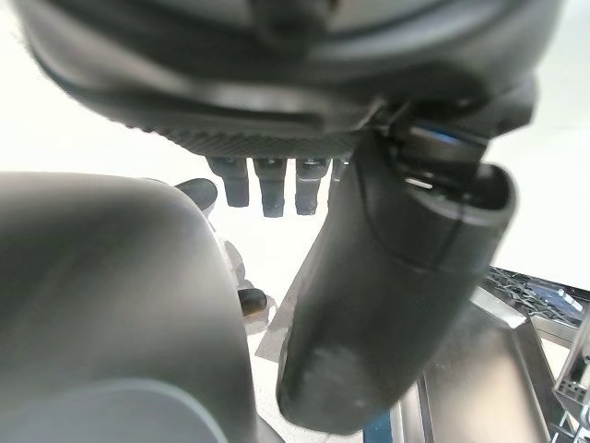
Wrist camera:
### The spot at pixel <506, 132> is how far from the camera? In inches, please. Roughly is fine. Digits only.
2

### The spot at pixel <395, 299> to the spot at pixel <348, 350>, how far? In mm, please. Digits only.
19

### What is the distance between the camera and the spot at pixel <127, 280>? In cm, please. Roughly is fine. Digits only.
8

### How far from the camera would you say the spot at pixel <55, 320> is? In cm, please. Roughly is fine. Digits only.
7

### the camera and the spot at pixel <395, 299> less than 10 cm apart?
yes

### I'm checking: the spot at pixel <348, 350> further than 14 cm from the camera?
no

